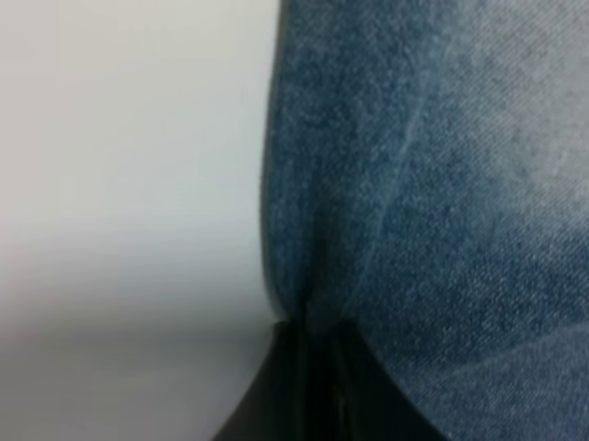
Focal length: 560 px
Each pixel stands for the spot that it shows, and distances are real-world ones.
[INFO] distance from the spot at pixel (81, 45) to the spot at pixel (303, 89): 0.039 metres
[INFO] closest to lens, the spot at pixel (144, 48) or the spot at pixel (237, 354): The spot at pixel (144, 48)
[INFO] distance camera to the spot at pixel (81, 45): 0.095 metres
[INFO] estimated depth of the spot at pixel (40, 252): 0.107 metres
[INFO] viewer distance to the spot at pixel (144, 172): 0.104 metres
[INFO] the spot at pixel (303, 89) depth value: 0.104 metres
